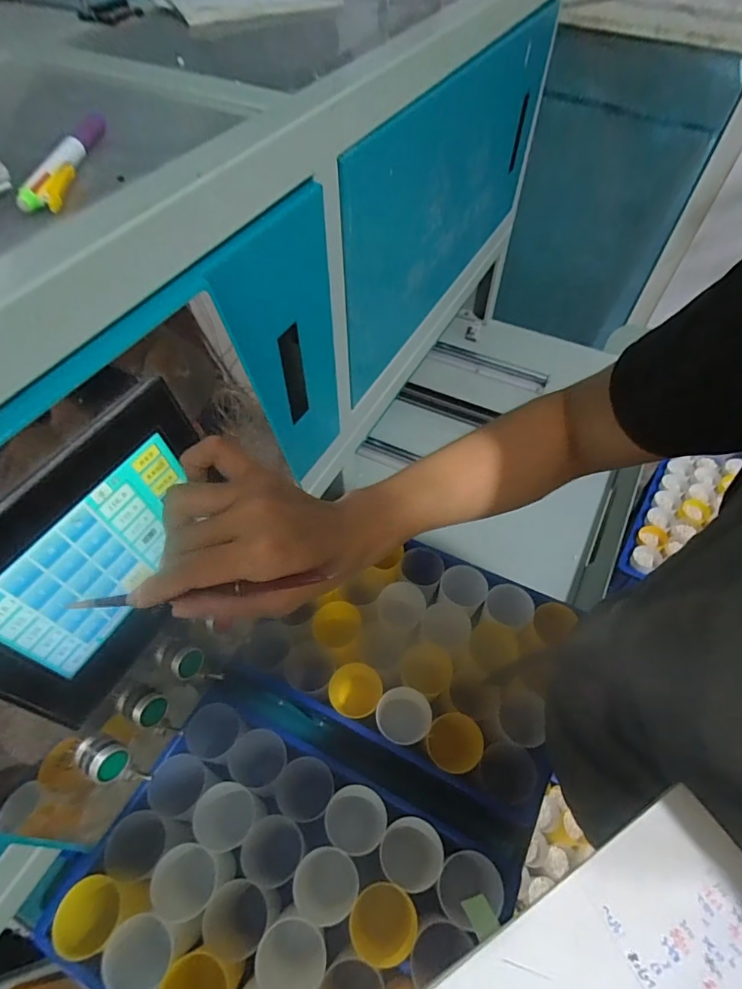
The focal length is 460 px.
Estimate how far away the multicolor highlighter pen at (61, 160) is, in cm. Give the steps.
Edge pixels: (105, 122), (24, 212)
True span across the view ≈ 8.1 cm
Span in the image = sqrt((105 - 24)^2 + (212 - 122)^2) = 121 px
Distance = focal length * true span / span in the image = 460 * 8.1 / 121 = 30.8 cm
